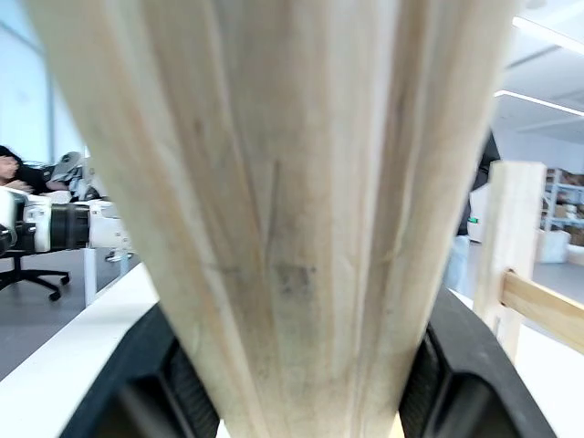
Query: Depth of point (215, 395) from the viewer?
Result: around 0.062 m
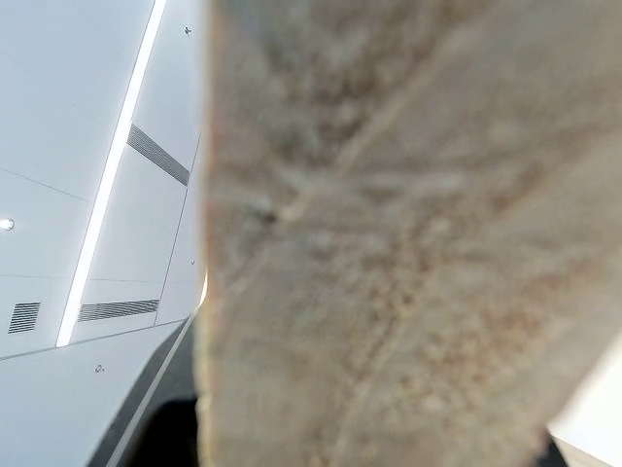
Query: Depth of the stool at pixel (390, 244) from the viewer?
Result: around 0.054 m
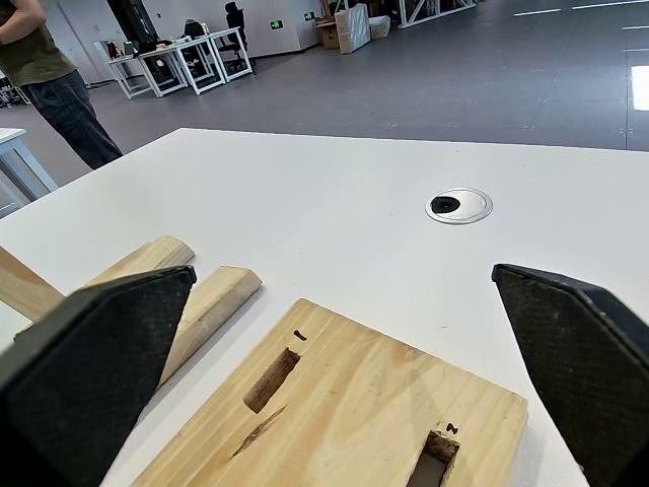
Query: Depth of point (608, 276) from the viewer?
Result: around 0.196 m
